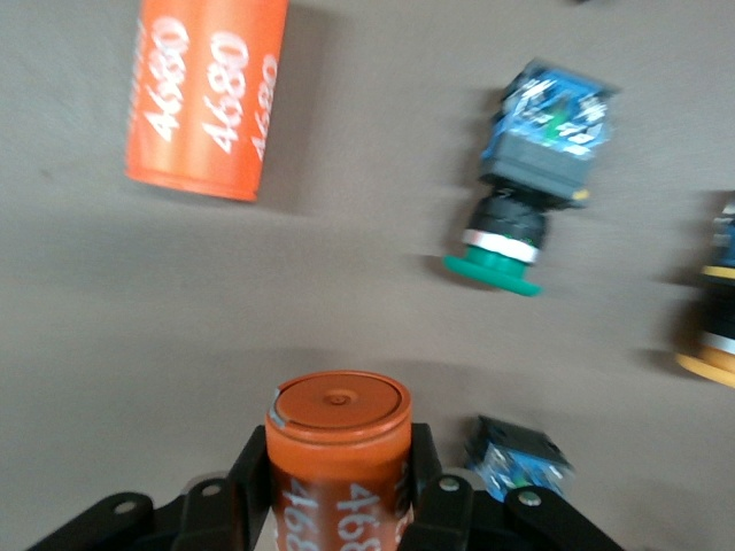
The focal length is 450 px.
1. Can you tell me which is farther away, pixel (640,307) or pixel (210,66)?
pixel (640,307)
2. How far off is pixel (682,452) from whoever took this picture (cm)? Leave out the unit.
20.0
3. Please report the distance between the lens and pixel (263,238). [cm] Leave out the unit.
19.0
4. i need the depth for pixel (555,481)
[cm] Leave out the unit.
17.7
5. Has pixel (563,293) got more than 8.4 centimetres of space between it and the camera? Yes or no?
yes
6. Please estimate how far pixel (682,452) lies from pixel (691,155). [cm] Leave out the unit.
13.1
7. How far from the camera would you say pixel (691,155) is (cm)? Leave out the unit.
17.8
